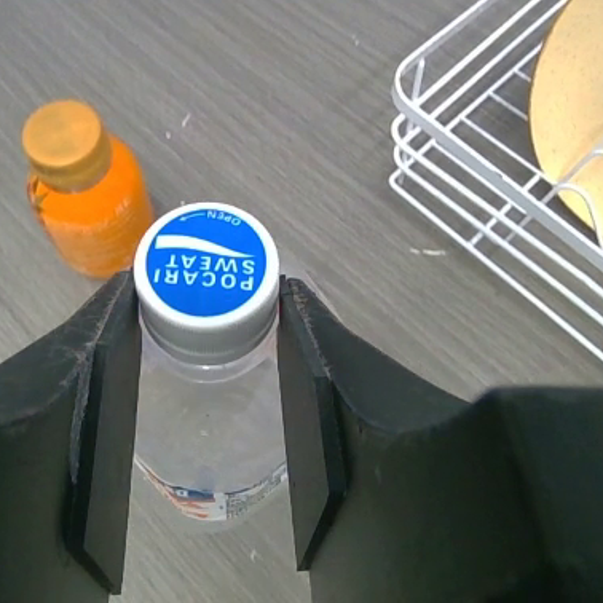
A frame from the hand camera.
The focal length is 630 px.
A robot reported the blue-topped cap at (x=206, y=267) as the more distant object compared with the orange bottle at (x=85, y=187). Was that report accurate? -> No.
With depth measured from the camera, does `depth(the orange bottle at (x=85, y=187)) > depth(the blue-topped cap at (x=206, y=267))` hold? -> Yes.
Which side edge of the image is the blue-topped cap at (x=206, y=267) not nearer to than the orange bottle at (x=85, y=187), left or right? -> Left.
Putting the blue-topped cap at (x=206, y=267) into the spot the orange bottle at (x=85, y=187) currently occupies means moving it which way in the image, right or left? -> Left.
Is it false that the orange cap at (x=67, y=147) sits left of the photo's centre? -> No.
